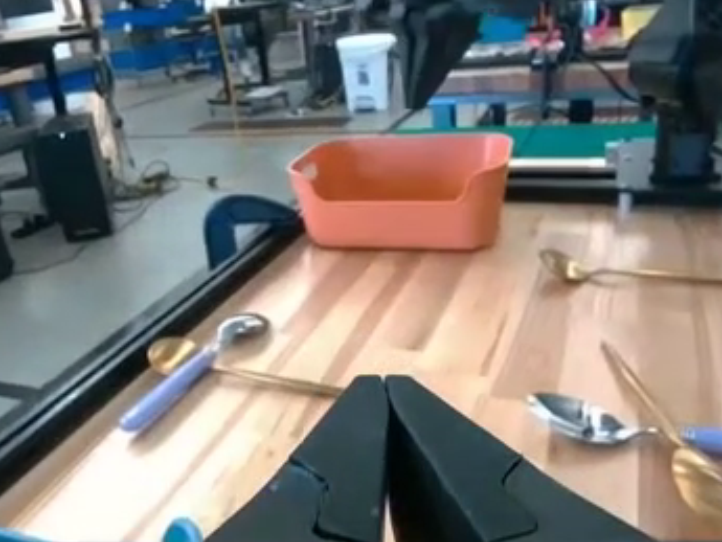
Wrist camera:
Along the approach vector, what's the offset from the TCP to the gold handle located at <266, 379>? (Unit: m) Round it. The gold handle located at <266, 379> is 0.31 m ahead.
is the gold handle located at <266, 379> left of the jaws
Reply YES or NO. YES
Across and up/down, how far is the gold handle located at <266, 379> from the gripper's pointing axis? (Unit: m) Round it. To center the gold handle located at <266, 379> on the tool axis, the gripper moves 0.05 m left and 0.16 m down.
